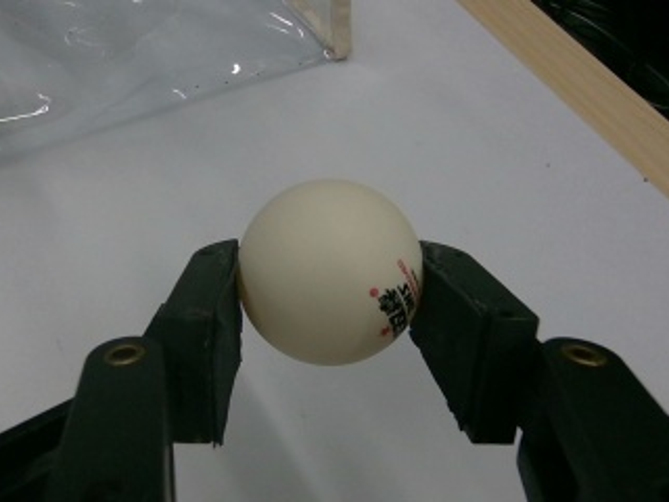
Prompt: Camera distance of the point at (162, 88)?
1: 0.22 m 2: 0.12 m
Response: 1

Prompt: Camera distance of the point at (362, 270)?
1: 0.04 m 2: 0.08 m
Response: 2

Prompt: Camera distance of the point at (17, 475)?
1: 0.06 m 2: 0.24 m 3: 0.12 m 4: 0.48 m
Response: 1

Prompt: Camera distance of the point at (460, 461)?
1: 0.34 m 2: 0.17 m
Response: 2

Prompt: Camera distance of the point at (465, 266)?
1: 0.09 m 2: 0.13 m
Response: 1

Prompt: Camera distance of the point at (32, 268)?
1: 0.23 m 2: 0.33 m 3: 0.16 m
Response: 3

